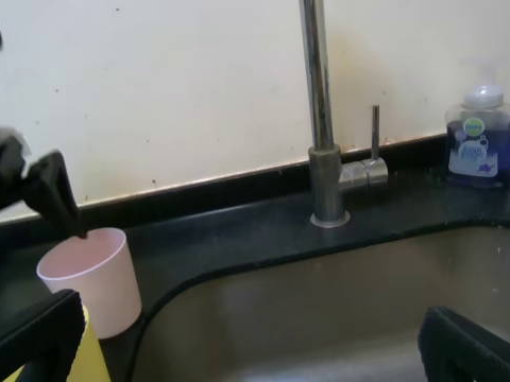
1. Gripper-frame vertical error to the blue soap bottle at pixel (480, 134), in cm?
5.8 centimeters down
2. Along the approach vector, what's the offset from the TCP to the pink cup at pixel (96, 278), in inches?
6.0 inches
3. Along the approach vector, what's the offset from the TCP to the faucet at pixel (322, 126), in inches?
11.9 inches
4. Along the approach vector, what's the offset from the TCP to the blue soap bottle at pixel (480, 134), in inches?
13.3 inches
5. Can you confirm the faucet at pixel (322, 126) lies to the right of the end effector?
yep
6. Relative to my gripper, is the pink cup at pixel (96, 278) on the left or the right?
left
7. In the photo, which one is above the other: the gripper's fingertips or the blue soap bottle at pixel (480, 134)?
the blue soap bottle at pixel (480, 134)
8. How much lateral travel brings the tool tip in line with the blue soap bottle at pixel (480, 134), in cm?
27.1 centimeters right
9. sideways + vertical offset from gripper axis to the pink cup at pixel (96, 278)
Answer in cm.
13.4 centimeters left, 12.4 centimeters down
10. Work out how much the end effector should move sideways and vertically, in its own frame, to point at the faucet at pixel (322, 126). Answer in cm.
7.2 centimeters right, 3.9 centimeters down
